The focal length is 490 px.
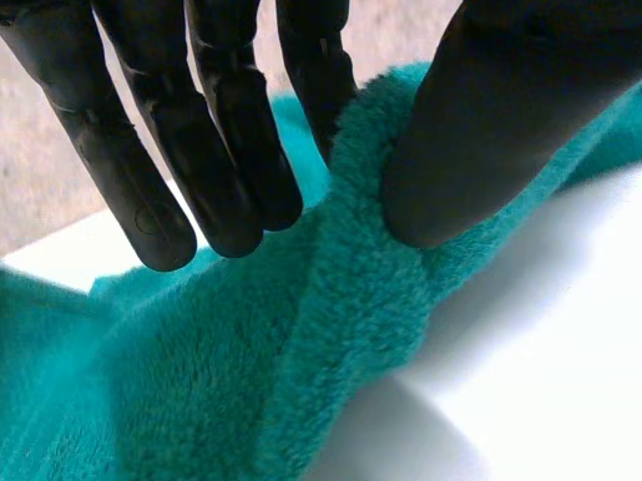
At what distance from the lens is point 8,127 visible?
609mm

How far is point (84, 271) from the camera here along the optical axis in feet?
1.430

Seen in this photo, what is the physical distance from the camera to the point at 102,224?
59.2 cm

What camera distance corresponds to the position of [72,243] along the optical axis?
55.7cm

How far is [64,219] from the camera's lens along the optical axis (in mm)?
662

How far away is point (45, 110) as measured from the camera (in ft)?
2.054

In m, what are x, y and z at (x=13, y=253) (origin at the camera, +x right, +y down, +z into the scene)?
(-0.411, 0.017, 0.628)

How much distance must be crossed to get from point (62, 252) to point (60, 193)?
0.513ft

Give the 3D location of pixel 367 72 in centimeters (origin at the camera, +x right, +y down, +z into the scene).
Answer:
(7.7, -28.4, 84.7)

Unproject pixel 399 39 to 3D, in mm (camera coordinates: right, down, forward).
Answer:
(134, -346, 863)

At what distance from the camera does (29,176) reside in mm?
631

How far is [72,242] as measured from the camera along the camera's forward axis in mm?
564

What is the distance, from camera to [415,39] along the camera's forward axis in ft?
2.884
